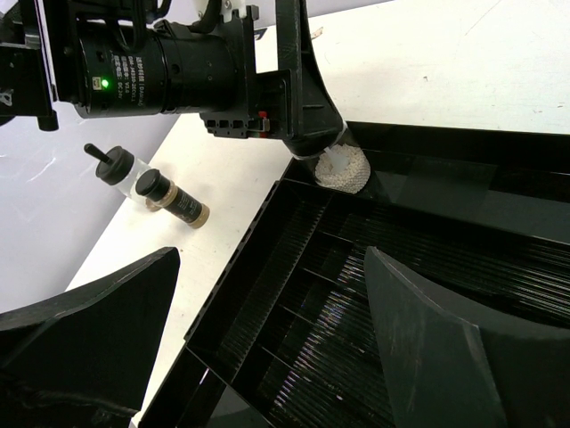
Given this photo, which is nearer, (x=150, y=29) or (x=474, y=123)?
(x=150, y=29)

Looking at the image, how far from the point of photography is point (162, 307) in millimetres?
133

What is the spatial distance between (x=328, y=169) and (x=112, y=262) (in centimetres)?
44.3

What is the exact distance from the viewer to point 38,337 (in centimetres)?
6.6

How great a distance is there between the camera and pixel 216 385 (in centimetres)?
37.5

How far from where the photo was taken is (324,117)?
30.6 cm

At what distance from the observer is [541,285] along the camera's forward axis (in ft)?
0.858

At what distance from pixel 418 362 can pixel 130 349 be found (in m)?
0.084

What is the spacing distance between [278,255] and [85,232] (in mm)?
475

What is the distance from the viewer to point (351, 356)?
0.313m

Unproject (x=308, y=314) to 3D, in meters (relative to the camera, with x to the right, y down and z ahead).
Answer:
(0.024, 0.096, 0.355)

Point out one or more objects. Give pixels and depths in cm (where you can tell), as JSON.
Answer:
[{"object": "slimmer brown bottle", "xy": [174, 201], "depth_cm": 48.2}, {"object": "clear knobbed bottle", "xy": [118, 170]}]

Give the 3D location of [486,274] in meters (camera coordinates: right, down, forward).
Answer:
(0.167, 0.045, 0.286)

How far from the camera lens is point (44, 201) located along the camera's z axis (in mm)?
628

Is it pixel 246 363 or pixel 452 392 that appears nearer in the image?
pixel 452 392

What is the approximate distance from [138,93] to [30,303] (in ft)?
2.033

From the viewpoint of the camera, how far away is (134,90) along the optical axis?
21.4cm

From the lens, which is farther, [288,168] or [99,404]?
[288,168]
